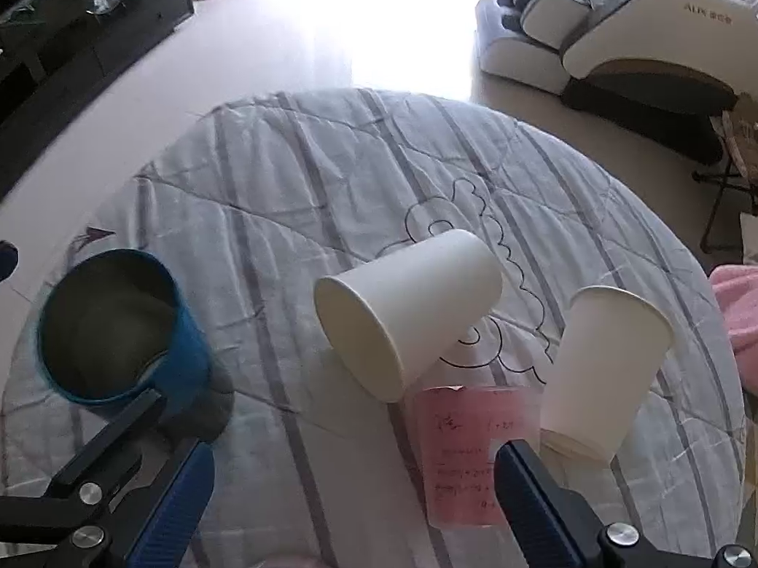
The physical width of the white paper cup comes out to 0.06 m.
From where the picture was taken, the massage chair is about 0.92 m away.
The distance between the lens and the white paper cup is 0.20 m.
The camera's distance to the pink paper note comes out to 0.19 m.
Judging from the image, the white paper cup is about 0.10 m long.
